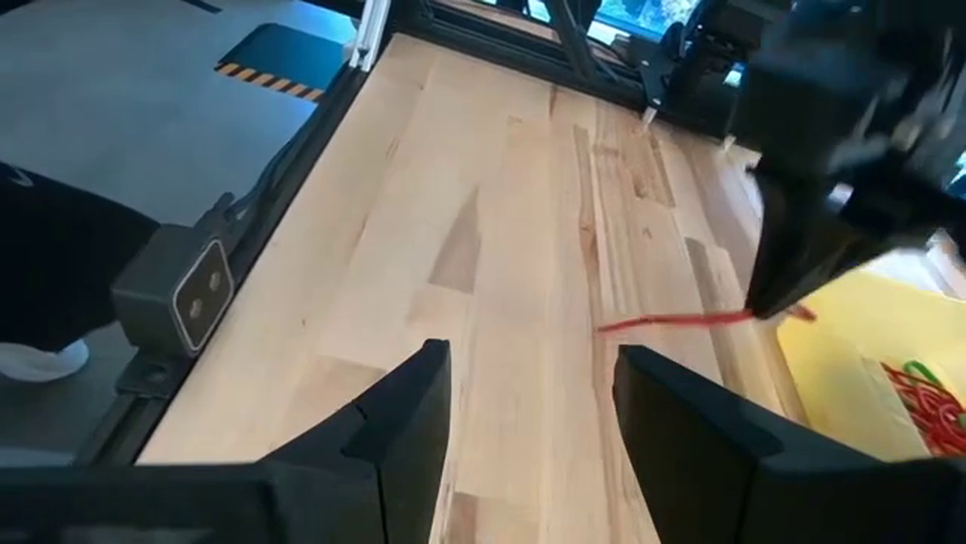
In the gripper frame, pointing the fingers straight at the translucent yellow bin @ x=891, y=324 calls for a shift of 30.6 centimeters to the right and 11.8 centimeters down.
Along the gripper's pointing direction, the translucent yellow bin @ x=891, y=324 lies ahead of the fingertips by 25.2 centimeters.
